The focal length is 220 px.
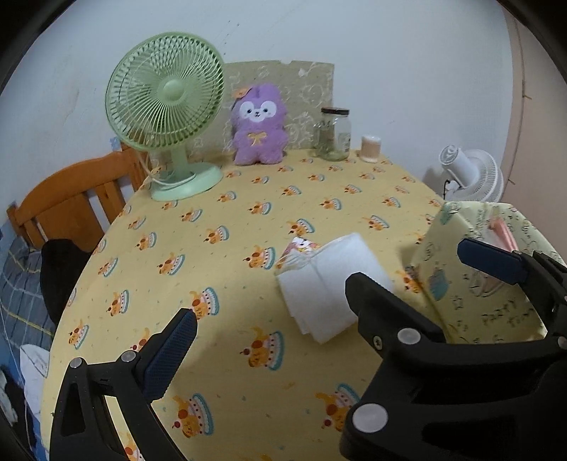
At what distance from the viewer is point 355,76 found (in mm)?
474

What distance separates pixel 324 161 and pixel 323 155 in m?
0.020

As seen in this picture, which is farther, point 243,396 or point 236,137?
point 236,137

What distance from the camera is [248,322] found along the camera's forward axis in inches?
7.65

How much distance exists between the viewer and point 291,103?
51.6 cm

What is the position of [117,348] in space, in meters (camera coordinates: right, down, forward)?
(-0.175, 0.104, 0.157)

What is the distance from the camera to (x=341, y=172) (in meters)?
0.466

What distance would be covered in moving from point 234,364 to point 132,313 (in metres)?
0.135

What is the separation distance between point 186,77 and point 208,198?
0.229 m

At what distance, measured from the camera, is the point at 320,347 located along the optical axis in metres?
0.173

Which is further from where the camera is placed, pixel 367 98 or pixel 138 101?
pixel 367 98

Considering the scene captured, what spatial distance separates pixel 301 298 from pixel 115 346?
20.1 centimetres

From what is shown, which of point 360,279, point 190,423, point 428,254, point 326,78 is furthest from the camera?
point 326,78

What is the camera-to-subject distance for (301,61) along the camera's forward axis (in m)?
0.435

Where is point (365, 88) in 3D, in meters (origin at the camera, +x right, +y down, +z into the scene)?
(0.241, -0.484, 0.502)

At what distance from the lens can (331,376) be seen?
15.2 centimetres

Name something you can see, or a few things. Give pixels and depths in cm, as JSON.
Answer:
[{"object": "cloth", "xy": [330, 284], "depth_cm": 17.7}]

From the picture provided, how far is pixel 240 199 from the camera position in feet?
1.231
